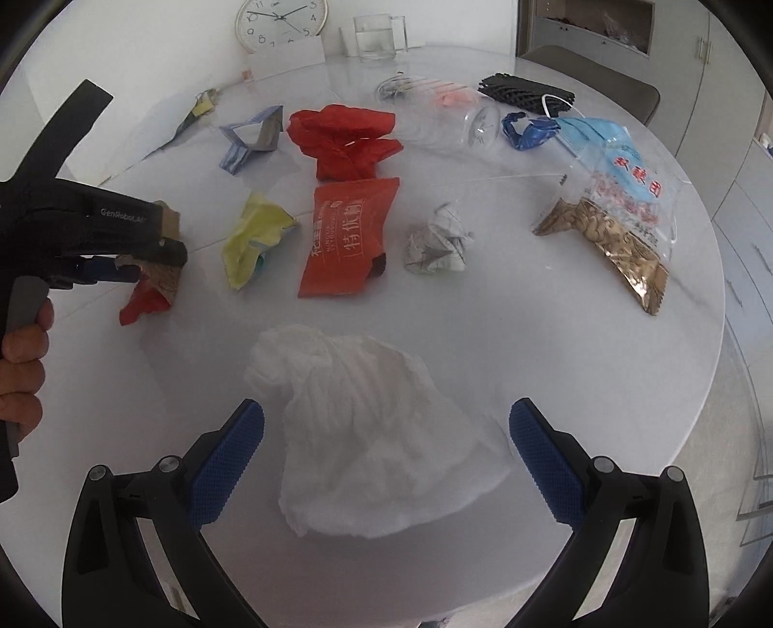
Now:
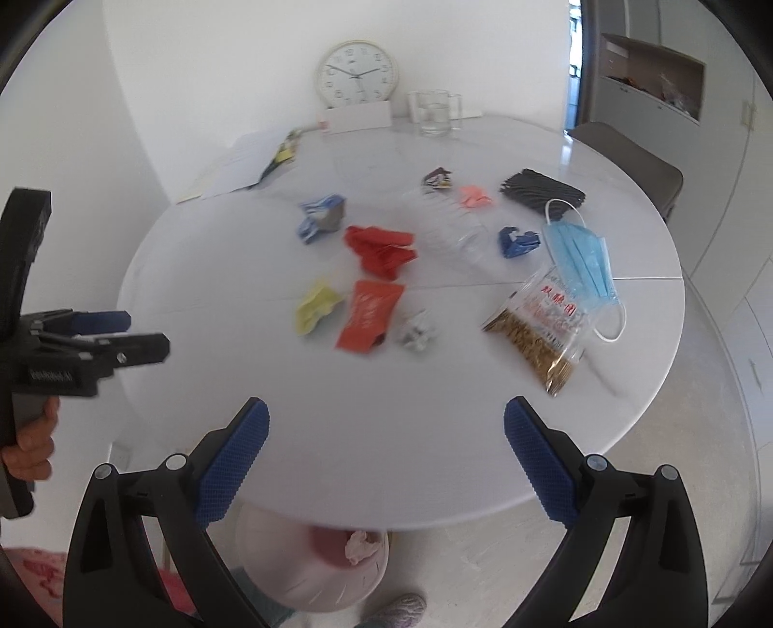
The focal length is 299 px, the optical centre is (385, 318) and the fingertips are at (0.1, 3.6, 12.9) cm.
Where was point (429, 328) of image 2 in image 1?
[464, 232]
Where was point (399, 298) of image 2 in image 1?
[394, 199]
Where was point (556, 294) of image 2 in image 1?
[636, 168]
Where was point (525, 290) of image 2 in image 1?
[583, 169]
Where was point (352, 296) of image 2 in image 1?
[312, 213]
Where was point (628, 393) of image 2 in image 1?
[707, 303]
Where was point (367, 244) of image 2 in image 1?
[326, 135]
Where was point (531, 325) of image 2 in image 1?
[613, 213]
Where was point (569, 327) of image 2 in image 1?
[661, 213]
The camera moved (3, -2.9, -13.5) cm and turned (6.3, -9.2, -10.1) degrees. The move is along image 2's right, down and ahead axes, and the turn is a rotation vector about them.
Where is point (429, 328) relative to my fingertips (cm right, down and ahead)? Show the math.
In image 1: (464, 232)
Lens distortion: small
With the camera's turn undone = (464, 232) rotated by (-6.3, 9.2, 10.1) degrees = (527, 282)
Parallax in x = 527 - 429 = 98 px
Pixels from centre = 527 - 385 = 142 px
Depth = (focal length * move right - pixels from centre * move ahead) / parallax = (299 * 3 - 142 * (-13.5)) / 98 = (897 - (-1917)) / 98 = 2814 / 98 = 28.7 cm
Right of the camera = (x - centre x) * depth / focal length = (429 - 385) * 28.7 / 299 = 4.2 cm
Down from the camera = (y - centre y) * depth / focal length = (328 - 318) * 28.7 / 299 = 1.0 cm
Offset = (right, down, depth) - fingertips = (4.2, 1.0, 28.7) - (0.1, 3.6, 12.9) = (4.1, -2.6, 15.8) cm
Between the fingers? no
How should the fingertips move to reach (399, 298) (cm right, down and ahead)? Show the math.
In image 1: (394, 199)
Lens distortion: small
With the camera's turn undone = (394, 199) rotated by (-6.3, 9.2, 10.1) degrees = (459, 241)
Parallax in x = 459 - 399 = 60 px
Pixels from centre = 459 - 385 = 74 px
Depth = (focal length * move right - pixels from centre * move ahead) / parallax = (299 * 3 - 74 * (-13.5)) / 60 = (897 - (-999)) / 60 = 1896 / 60 = 31.6 cm
Right of the camera = (x - centre x) * depth / focal length = (399 - 385) * 31.6 / 299 = 1.5 cm
Down from the camera = (y - centre y) * depth / focal length = (298 - 318) * 31.6 / 299 = -2.1 cm
Offset = (right, down, depth) - fingertips = (1.5, -2.1, 31.6) - (0.1, 3.6, 12.9) = (1.4, -5.7, 18.7) cm
Between the fingers? no
